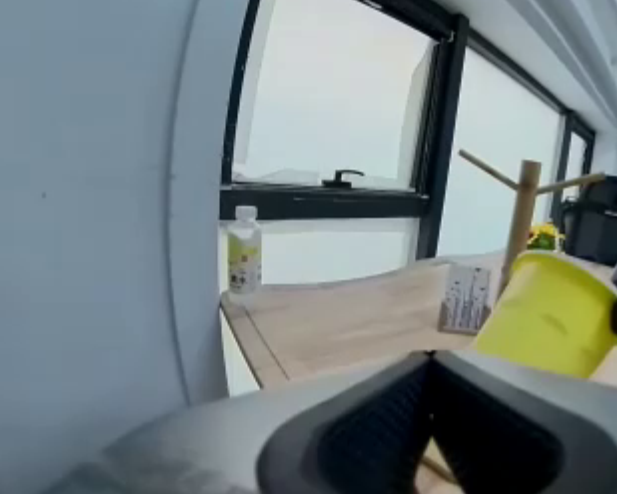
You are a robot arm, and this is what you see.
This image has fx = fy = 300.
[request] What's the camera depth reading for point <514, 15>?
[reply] ~800 millimetres.
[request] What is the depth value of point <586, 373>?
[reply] ~90 millimetres.
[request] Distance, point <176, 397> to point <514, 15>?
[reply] ~1691 millimetres.
